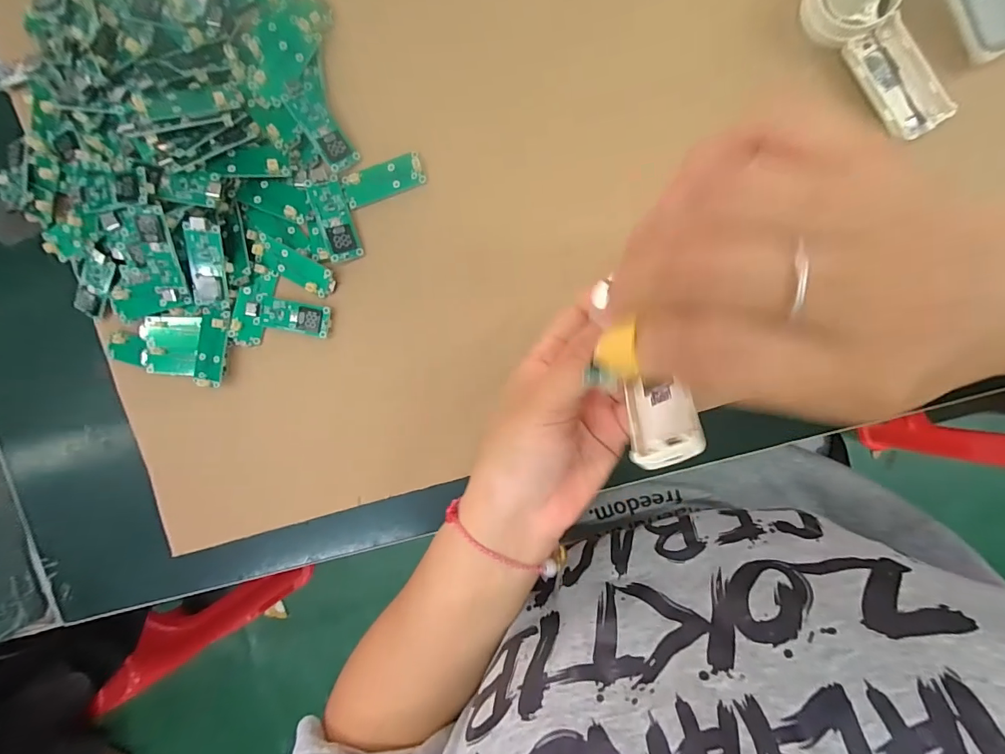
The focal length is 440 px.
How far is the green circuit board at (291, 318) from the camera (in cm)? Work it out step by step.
Edges: (259, 312), (331, 324)
Actual span: about 4.4 cm
Span in pixels = sqrt((331 - 259)^2 + (324 - 312)^2) = 73 px
Depth = focal length * actual span / span in pixels = 440 * 4.4 / 73 = 26.5 cm
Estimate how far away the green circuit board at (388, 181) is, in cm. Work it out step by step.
Edges: (345, 194), (423, 166)
Actual span: about 4.8 cm
Span in pixels = sqrt((423 - 345)^2 + (194 - 166)^2) = 83 px
Depth = focal length * actual span / span in pixels = 440 * 4.8 / 83 = 25.4 cm
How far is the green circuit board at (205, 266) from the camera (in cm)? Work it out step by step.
Edges: (198, 216), (212, 305)
Actual span: about 5.2 cm
Span in pixels = sqrt((212 - 198)^2 + (305 - 216)^2) = 90 px
Depth = focal length * actual span / span in pixels = 440 * 5.2 / 90 = 25.4 cm
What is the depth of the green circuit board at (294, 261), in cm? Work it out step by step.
Edges: (254, 244), (334, 290)
Actual span: about 5.5 cm
Span in pixels = sqrt((334 - 254)^2 + (290 - 244)^2) = 92 px
Depth = focal length * actual span / span in pixels = 440 * 5.5 / 92 = 26.3 cm
